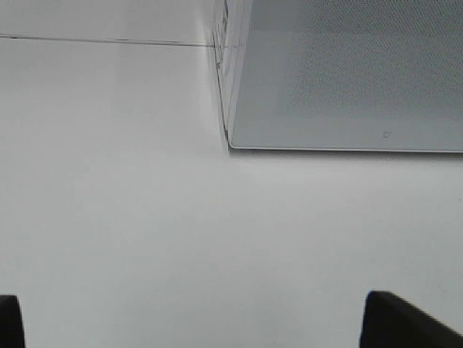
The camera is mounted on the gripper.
1. In the gripper's own frame, what is the left/right and up/down move toward the white box microwave at (319, 74)? Give it in centimeters.
12.8 cm to the right; 3.0 cm up.
2. What is the forward (approach-axis) distance from the jaw tips to the white box microwave at (319, 74)? Give it in centimeters.
About 36.4 cm.
